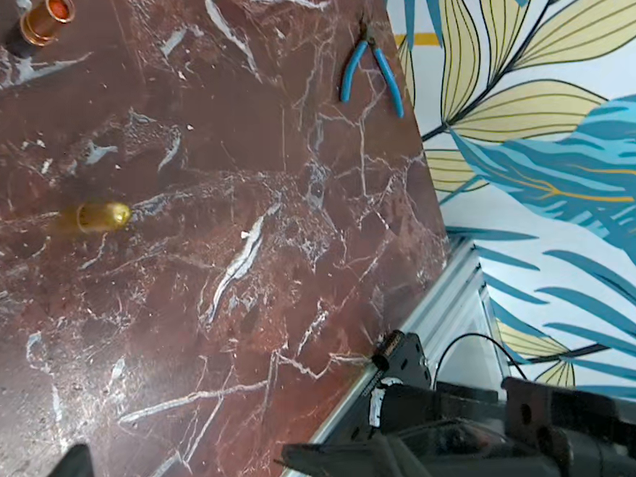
(1) Which sits closer to the camera, the spot at pixel [51, 271] or the spot at pixel [255, 202], in this frame?
Solution: The spot at pixel [51, 271].
(2) depth of the spot at pixel [397, 86]
A rough figure will do.
Solution: About 0.63 m.
(3) closer one? the spot at pixel [51, 159] / the spot at pixel [223, 354]
Solution: The spot at pixel [51, 159].
(4) Estimate the distance between the camera and the spot at pixel [241, 402]. A rough figure will do.
Solution: About 0.42 m.
(5) Where along the depth axis is the spot at pixel [218, 156], counting from the camera? A rough figure will do.
Solution: About 0.41 m.
(6) What's the length of the vector from the spot at pixel [218, 156] to the spot at pixel [397, 86]? A rough figure will do.
Solution: About 0.31 m.
